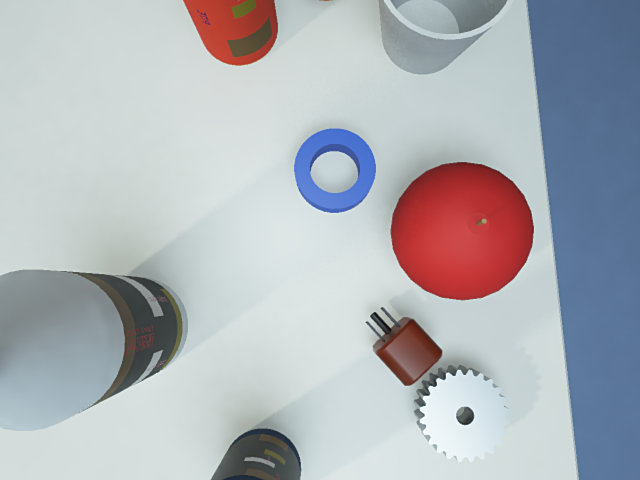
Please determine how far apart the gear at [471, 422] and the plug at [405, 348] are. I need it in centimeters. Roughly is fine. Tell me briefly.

Roughly 6 cm in a straight line.

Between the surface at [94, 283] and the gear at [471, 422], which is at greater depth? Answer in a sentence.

The gear at [471, 422] is further.

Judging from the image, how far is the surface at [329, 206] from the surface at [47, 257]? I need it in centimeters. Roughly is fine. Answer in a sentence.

My estimate is 19 cm.

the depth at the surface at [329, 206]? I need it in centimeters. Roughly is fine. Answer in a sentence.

It's about 35 cm away.

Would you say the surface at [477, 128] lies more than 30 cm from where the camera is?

yes

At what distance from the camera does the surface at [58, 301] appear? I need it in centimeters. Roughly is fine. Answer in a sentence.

It's about 21 cm away.

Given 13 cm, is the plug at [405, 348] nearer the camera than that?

no

